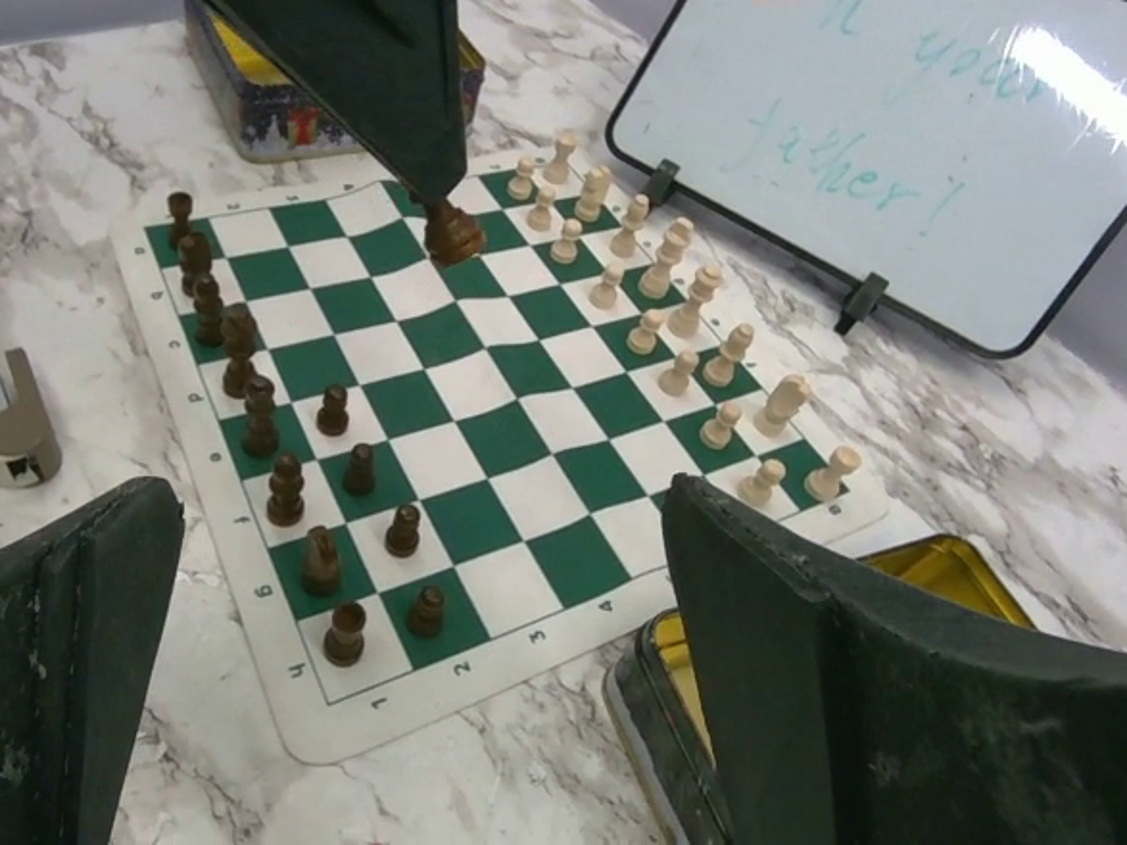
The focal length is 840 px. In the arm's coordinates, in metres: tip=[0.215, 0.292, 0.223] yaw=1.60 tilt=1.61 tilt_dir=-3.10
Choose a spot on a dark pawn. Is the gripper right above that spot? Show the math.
Dark pawn: pixel (288, 469)
Going straight down, the gripper lands at: (333, 823)
Gap right in the image ≈ -0.033 m
Gap up in the image ≈ 0.125 m
Image right, in the arm's axes = (cos(yaw), sin(yaw)) = (cos(1.60), sin(1.60)) = (-0.029, 1.000)
Image up, in the arm's axes = (-sin(yaw), cos(yaw)) = (-1.000, -0.029)
Move = gap right × image right + gap up × image up = -0.033 × (-0.029, 1.000) + 0.125 × (-1.000, -0.029) = (-0.124, -0.037) m
Goal = tip + move = (0.215, 0.292) + (-0.124, -0.037) = (0.091, 0.255) m
Distance to move = √((-0.124)² + (-0.037)²) = 0.129 m
Lined up (within 0.02 m)? 0.129 ≥ 0.02, so no
